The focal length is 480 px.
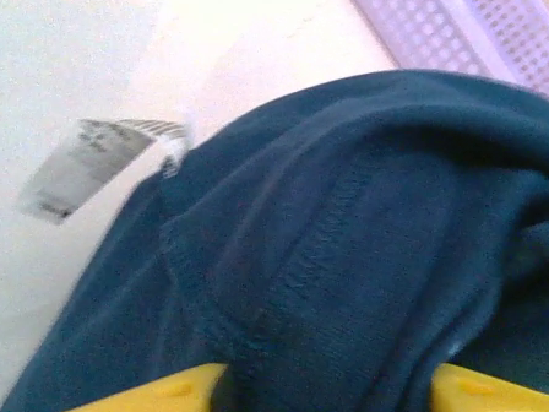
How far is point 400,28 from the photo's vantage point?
1.572 feet

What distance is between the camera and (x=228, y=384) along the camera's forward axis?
0.090 meters

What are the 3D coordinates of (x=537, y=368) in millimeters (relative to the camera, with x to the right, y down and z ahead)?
(47, 29, 82)

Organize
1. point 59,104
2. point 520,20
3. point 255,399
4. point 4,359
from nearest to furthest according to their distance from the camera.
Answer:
1. point 255,399
2. point 4,359
3. point 59,104
4. point 520,20

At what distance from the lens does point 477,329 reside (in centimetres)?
8.4

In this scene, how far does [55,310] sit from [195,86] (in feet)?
0.591

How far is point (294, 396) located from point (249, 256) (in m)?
0.029

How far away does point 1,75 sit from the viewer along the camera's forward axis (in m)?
0.285

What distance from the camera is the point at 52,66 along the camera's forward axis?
0.302 meters

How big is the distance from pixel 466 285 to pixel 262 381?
4.2cm

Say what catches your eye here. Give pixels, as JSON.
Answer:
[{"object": "white care label", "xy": [83, 167]}]

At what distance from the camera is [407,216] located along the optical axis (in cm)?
9.5

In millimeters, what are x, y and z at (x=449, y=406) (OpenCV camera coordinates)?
(27, 31, 71)

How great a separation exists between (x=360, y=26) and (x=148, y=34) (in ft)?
0.787

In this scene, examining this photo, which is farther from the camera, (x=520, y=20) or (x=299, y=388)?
(x=520, y=20)

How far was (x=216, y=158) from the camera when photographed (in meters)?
0.144

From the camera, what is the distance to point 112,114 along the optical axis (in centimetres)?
30.9

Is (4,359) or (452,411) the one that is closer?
(452,411)
